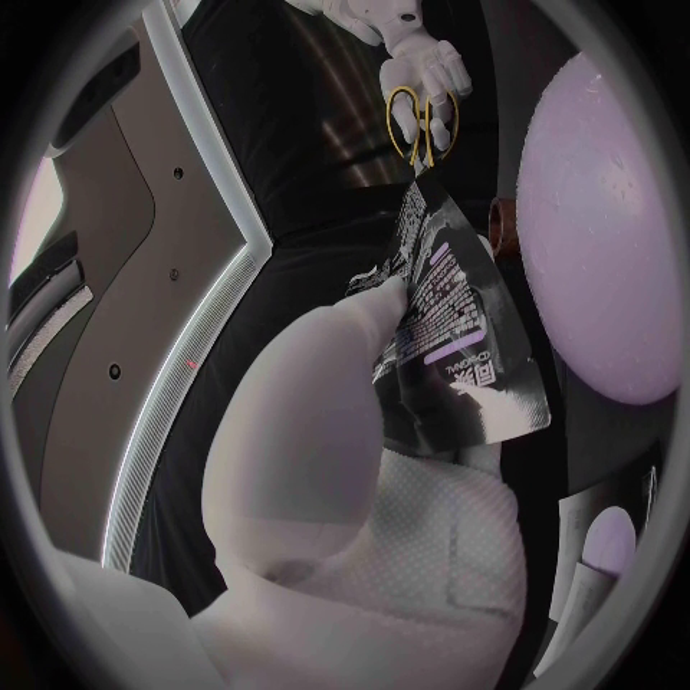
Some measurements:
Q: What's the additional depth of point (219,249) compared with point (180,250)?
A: 0.245 m
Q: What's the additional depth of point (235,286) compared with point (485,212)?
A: 0.517 m
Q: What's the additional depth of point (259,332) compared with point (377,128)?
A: 0.326 m
